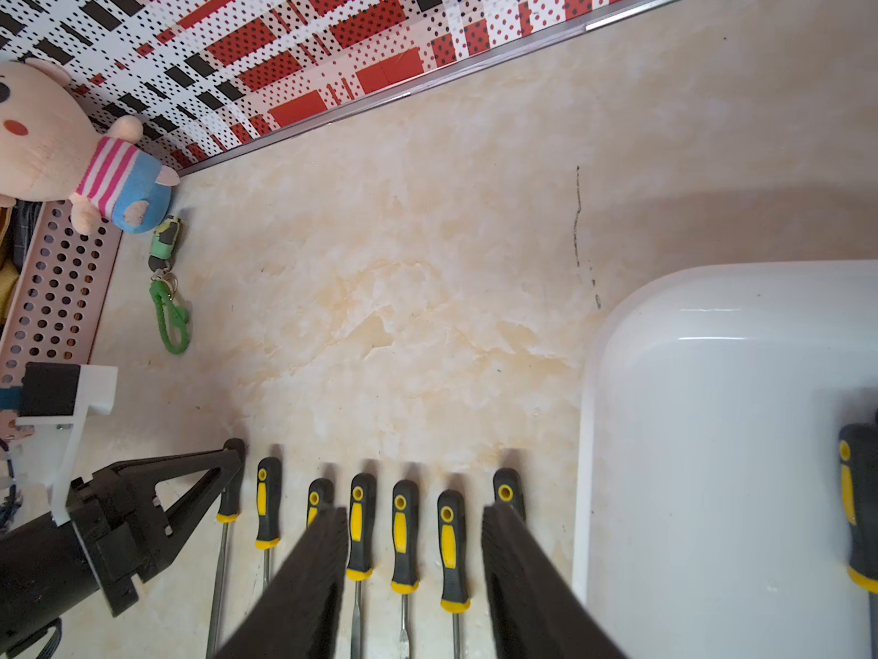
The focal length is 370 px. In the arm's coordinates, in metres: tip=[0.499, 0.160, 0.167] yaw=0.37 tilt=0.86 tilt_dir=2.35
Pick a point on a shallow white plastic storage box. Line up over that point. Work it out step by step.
Shallow white plastic storage box: pixel (688, 371)
Where the gripper would land: (510, 488)
Error right in the image ≈ 0.097 m
Error up in the image ≈ 0.058 m
Image right, in the arm's axes = (cos(yaw), sin(yaw)) = (cos(0.37), sin(0.37)) = (0.932, 0.362)
Image up, in the arm's axes = (-sin(yaw), cos(yaw)) = (-0.362, 0.932)
Move = error right × image right + error up × image up = 0.097 × (0.932, 0.362) + 0.058 × (-0.362, 0.932) = (0.069, 0.089) m
Target = tip + move = (0.499, 0.160) + (0.069, 0.089) = (0.568, 0.249) m
Length of the move = √(0.069² + 0.089²) = 0.113 m
Lined up before the move (within 0.02 m)? 0.113 ≥ 0.02, so no
